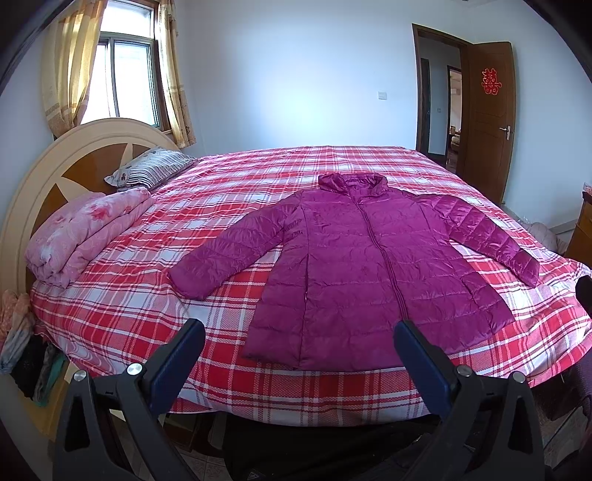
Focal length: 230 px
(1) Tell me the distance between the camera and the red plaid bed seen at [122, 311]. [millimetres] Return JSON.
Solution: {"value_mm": 351}
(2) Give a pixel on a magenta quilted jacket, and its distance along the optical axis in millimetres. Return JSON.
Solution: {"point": [366, 266], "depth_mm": 398}
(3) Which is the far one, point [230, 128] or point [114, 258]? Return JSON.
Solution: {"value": "point [230, 128]"}
